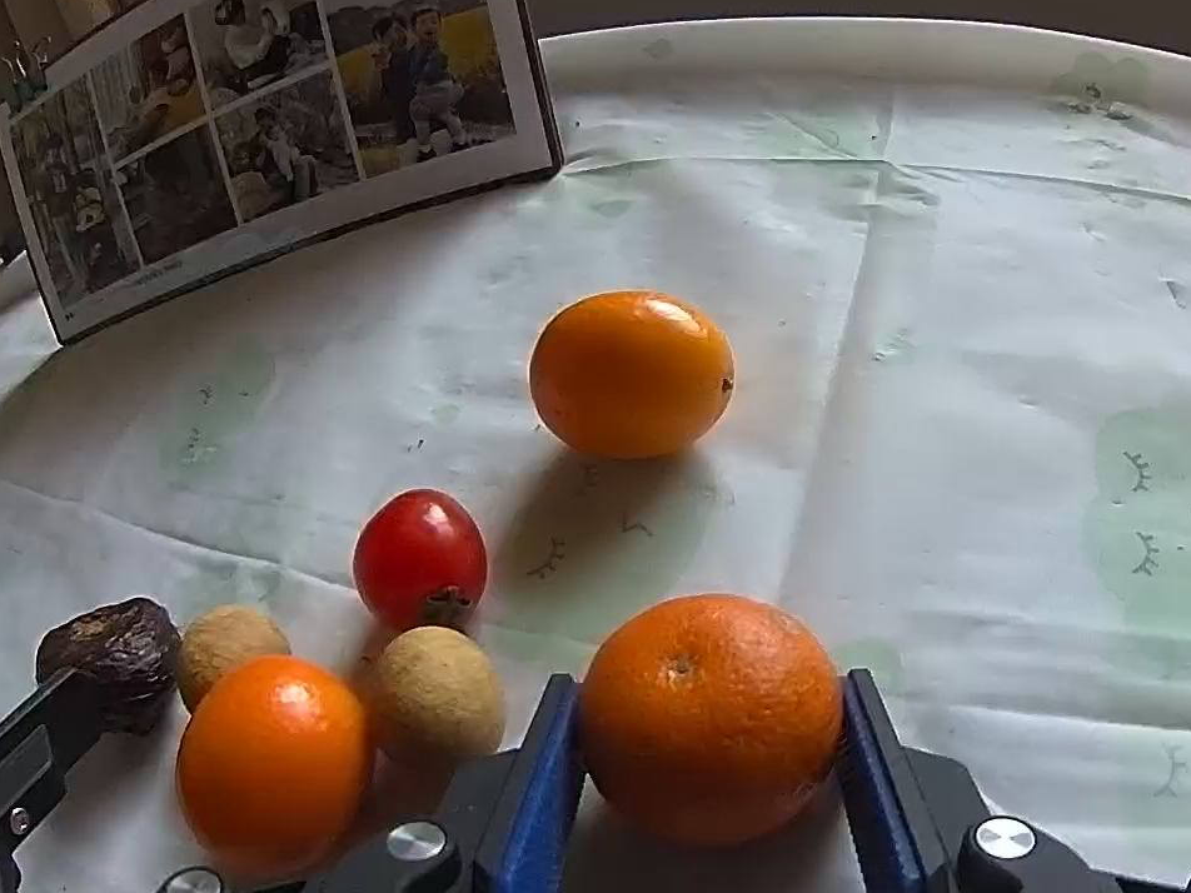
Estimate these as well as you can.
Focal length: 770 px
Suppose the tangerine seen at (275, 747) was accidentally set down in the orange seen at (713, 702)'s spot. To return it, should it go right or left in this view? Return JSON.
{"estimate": "left"}
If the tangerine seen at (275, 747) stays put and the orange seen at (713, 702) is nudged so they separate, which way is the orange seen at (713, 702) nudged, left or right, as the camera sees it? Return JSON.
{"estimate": "right"}
